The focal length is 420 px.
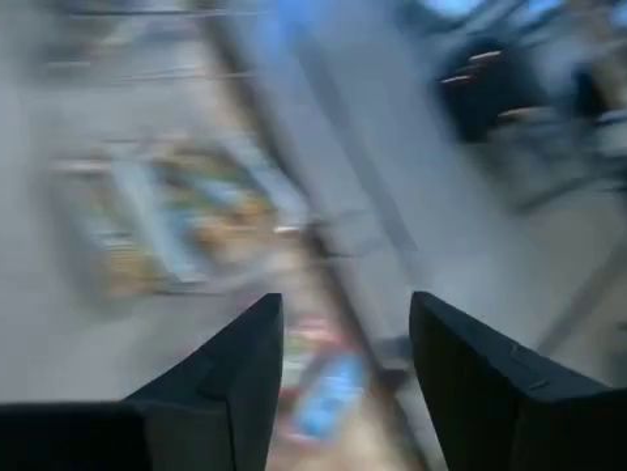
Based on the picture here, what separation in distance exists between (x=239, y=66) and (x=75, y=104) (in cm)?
20.2

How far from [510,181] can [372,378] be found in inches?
98.73

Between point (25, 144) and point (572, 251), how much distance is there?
3080 millimetres

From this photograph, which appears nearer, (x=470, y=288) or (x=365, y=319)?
(x=365, y=319)

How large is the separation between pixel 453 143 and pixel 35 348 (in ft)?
7.901

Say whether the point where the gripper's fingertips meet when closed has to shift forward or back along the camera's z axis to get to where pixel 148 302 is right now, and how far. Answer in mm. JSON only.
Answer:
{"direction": "forward", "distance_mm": 231}

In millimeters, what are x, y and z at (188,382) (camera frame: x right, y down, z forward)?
(-19, 22, 63)

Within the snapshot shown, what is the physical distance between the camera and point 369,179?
1824 mm

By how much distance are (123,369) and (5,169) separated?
0.579 feet

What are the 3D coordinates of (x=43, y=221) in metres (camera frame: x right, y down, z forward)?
(-0.206, -0.010, 0.318)

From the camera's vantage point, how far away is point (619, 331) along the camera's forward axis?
8.866 ft

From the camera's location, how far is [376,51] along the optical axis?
7.463 ft

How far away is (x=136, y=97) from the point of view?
1.334 ft

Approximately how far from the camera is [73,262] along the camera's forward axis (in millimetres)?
320

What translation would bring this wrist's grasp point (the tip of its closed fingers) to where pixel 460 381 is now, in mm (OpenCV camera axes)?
(17, 7, -33)

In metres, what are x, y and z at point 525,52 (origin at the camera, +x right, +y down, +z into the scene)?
(1.172, -1.007, 2.345)

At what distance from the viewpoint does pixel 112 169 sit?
1.191 ft

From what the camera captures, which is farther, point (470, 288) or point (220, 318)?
point (470, 288)

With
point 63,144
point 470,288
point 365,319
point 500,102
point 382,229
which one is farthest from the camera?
point 500,102

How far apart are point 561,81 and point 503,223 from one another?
2.839 feet

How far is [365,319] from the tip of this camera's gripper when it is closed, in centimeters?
37.0

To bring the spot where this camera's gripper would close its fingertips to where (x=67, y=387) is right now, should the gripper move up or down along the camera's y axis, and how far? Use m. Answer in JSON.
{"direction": "down", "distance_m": 0.086}

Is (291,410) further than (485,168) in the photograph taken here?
No

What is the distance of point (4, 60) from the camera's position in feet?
1.135

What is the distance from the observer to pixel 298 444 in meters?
0.371

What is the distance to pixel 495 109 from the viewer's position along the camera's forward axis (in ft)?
8.137

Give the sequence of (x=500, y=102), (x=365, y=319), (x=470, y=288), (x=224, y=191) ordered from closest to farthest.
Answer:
(x=224, y=191) → (x=365, y=319) → (x=470, y=288) → (x=500, y=102)
